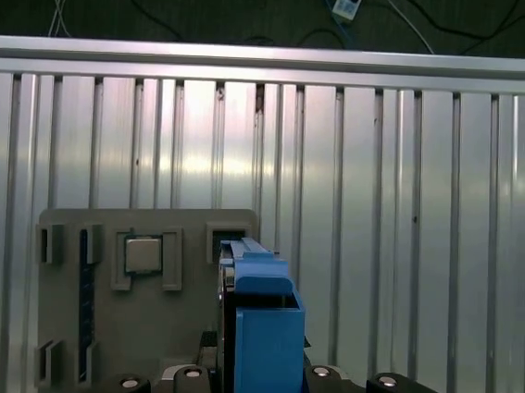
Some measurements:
[request] If we moved the holder plate at column 156, row 324 instead of the camera, which way sideways would it need to go to be horizontally centred in the photo?
[reply] right
[request] The spot occupied by the holder plate at column 156, row 324 is where the small square silver chip at column 143, row 254 needs to end up; what move in the camera's left/right, up/down and forward/back directions gets it there? No need to be exact.
[reply] 1 cm right, 7 cm down and 1 cm forward
[request] Does the small square silver chip at column 143, row 254 measure over 6.4 cm across? Answer yes or no.
[reply] no
